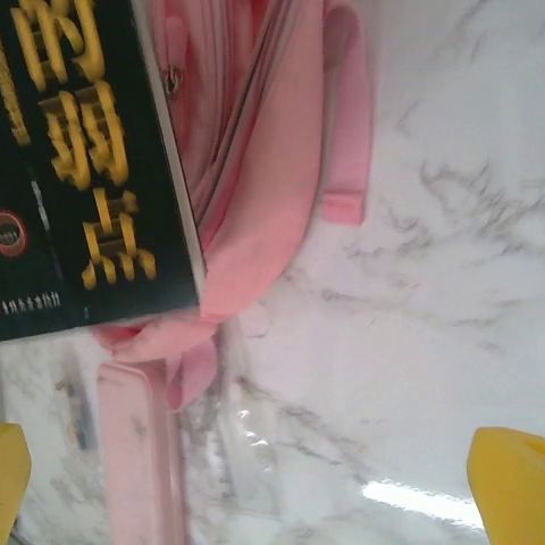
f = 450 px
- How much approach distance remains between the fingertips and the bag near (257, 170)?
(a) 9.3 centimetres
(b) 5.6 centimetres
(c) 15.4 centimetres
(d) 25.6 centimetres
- c
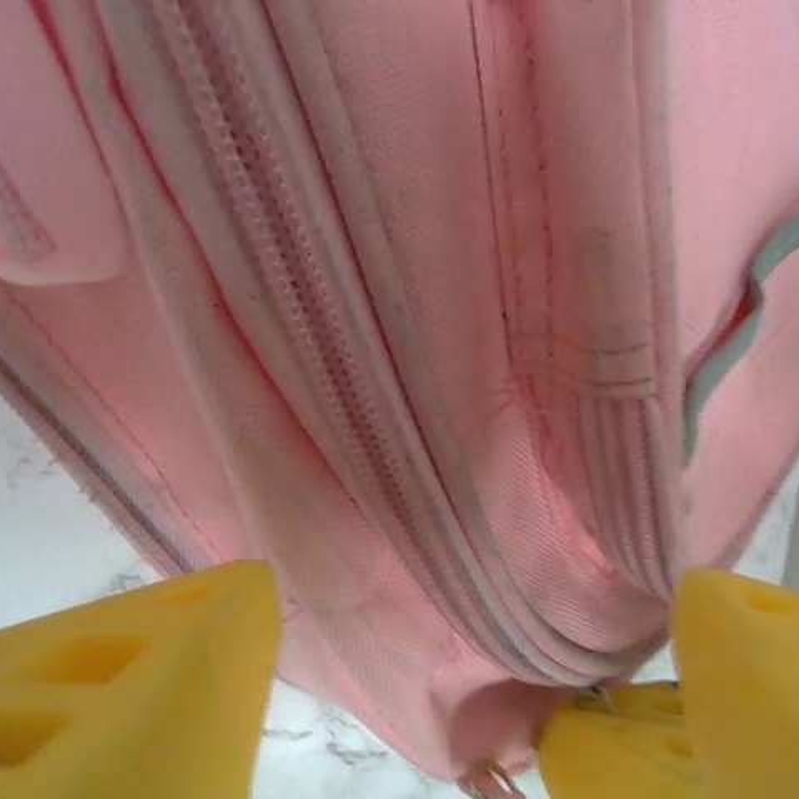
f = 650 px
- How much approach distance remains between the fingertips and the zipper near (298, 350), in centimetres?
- 1.0 centimetres
